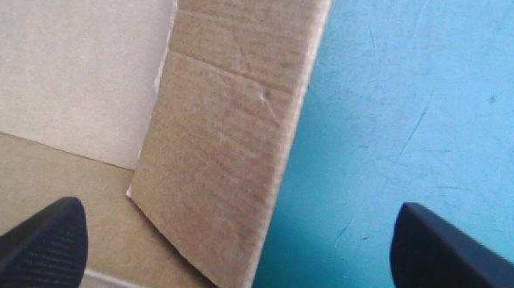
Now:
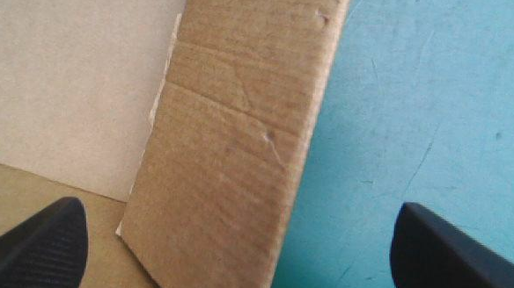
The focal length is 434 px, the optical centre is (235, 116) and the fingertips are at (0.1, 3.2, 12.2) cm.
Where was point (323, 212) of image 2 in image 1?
[320, 175]
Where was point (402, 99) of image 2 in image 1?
[398, 65]
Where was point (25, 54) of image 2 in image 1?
[23, 26]
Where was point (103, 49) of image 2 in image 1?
[101, 19]
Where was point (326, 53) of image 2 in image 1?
[320, 12]
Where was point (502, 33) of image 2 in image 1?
out of view
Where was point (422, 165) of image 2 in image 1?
[416, 129]
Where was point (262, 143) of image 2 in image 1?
[259, 102]
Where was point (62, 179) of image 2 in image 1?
[67, 148]
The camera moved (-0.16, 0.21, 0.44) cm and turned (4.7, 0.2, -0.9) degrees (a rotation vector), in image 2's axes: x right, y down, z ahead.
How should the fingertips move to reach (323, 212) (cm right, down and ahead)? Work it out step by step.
Match in image 1: (320, 175)
Lens distortion: small
Without the rotation = (320, 175) rotated by (-4.7, -0.2, 0.9) degrees = (318, 213)
Parallax in x = 318 - 323 = -5 px, too small to triangulate
Depth by eye: about 25.0 cm
Right of the camera = (x - centre x) * depth / focal length = (323 - 235) * 25.0 / 434 = 5.1 cm
Down from the camera = (y - centre y) * depth / focal length = (212 - 116) * 25.0 / 434 = 5.5 cm
From the fingertips = (right, down, depth) - fingertips = (5.1, 5.5, 25.0) - (0.1, 3.2, 12.2) = (5.0, 2.3, 12.8) cm
Is that point where the fingertips would close? no
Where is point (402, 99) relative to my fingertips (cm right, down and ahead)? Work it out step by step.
Match in image 1: (398, 65)
Lens distortion: small
Without the rotation = (398, 65) rotated by (-4.7, -0.2, 0.9) degrees = (396, 103)
Parallax in x = 396 - 402 = -6 px, too small to triangulate
Depth by eye: about 24.1 cm
Right of the camera = (x - centre x) * depth / focal length = (402 - 235) * 24.1 / 434 = 9.3 cm
Down from the camera = (y - centre y) * depth / focal length = (99 - 116) * 24.1 / 434 = -0.9 cm
From the fingertips = (right, down, depth) - fingertips = (9.3, -0.9, 24.1) - (0.1, 3.2, 12.2) = (9.2, -4.1, 11.9) cm
Is that point where the fingertips would close? no
